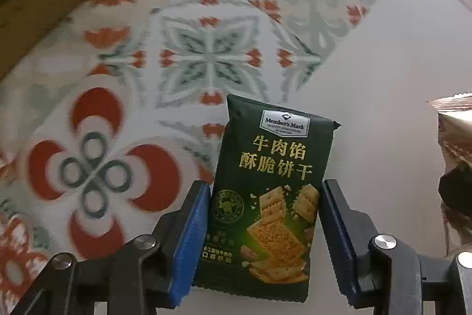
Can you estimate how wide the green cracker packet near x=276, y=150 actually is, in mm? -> 43 mm
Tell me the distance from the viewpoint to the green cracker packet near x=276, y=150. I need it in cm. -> 12.0 cm
